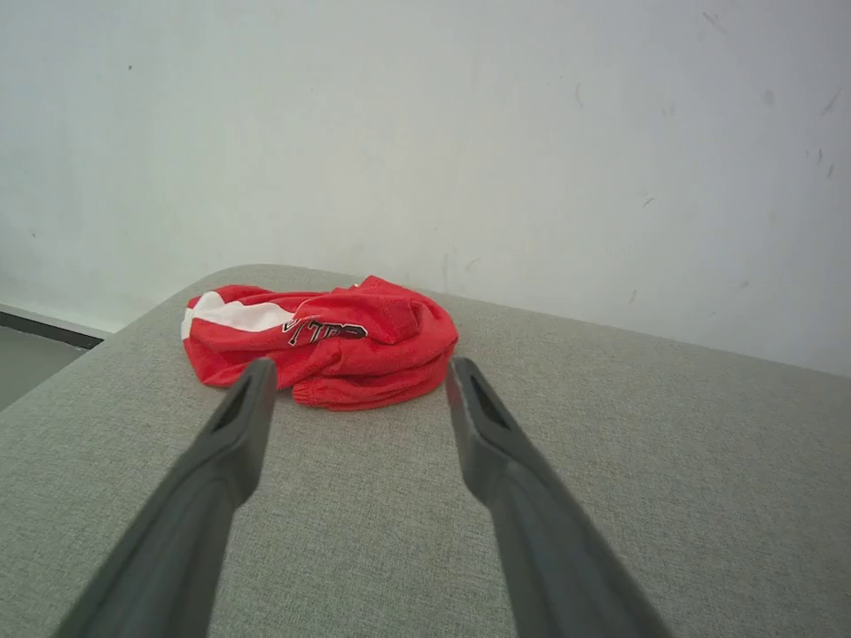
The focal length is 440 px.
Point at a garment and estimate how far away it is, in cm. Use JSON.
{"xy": [357, 342], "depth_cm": 29.8}
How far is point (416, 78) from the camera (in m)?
0.563
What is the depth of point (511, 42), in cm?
51.5
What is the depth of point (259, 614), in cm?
20.6
